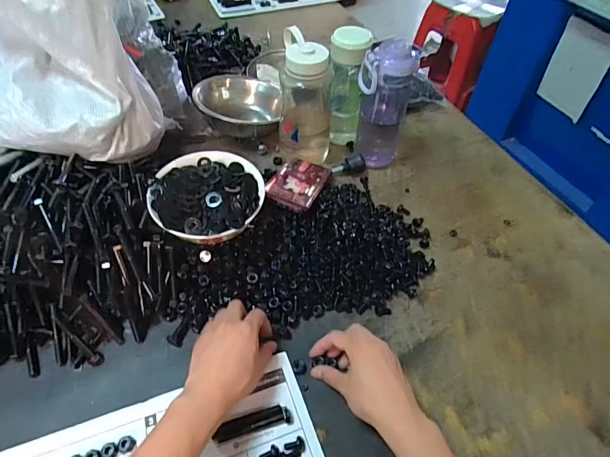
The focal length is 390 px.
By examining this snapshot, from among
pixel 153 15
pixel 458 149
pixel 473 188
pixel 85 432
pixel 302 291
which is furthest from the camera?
pixel 153 15

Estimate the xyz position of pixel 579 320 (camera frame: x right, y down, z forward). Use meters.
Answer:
(0.369, 0.124, 0.537)

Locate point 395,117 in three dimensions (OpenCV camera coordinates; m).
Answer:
(0.155, -0.191, 0.679)

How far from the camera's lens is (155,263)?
50.4 centimetres

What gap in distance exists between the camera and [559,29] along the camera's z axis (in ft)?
4.55

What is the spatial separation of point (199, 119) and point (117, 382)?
0.48 metres

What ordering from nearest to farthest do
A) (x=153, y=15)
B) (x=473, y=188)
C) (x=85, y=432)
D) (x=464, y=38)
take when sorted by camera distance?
(x=85, y=432) → (x=473, y=188) → (x=153, y=15) → (x=464, y=38)

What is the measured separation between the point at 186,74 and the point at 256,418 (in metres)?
0.68

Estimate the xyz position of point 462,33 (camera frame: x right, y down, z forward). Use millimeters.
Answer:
(713, -887, 1801)

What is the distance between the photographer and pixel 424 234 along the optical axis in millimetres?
626

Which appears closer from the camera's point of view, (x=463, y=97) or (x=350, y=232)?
(x=350, y=232)

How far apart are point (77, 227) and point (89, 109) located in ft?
0.60

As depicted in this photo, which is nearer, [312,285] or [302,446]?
[302,446]

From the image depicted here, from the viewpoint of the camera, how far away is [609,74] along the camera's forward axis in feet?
4.32

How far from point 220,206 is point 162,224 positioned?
0.232ft

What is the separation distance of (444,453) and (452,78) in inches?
78.11

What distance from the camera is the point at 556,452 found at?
0.43 m

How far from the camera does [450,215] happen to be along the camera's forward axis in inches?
25.72

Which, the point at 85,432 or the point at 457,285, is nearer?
the point at 85,432

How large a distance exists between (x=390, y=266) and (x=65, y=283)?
1.373 ft

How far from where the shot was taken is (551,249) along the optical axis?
24.50 inches

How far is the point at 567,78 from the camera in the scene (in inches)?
56.77

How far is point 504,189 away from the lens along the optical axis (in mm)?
710
